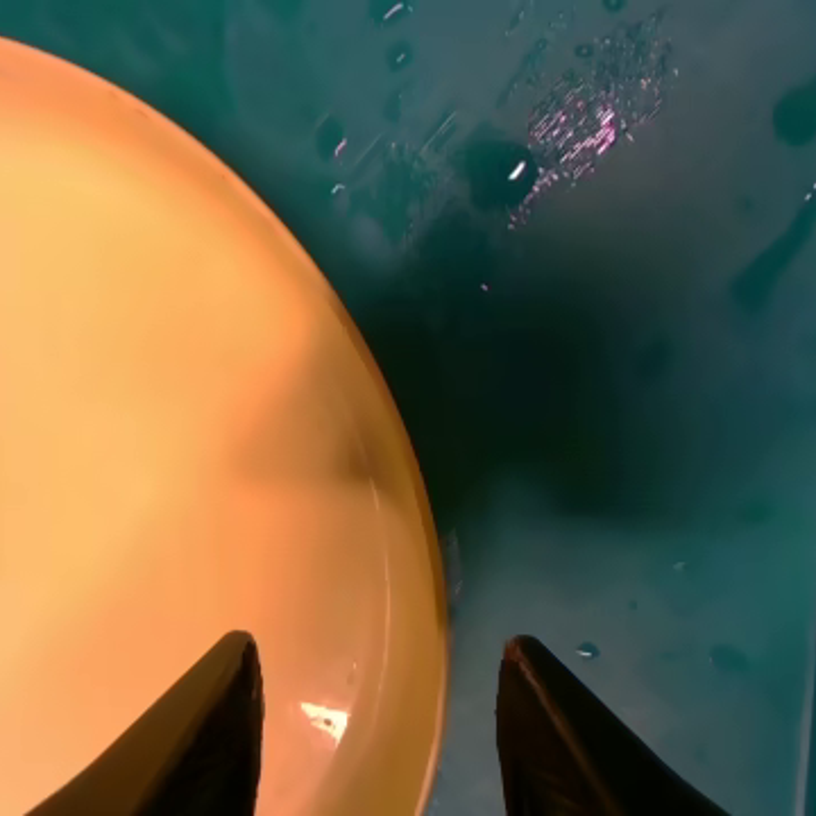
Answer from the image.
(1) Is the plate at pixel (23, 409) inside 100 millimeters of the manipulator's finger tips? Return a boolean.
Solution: True
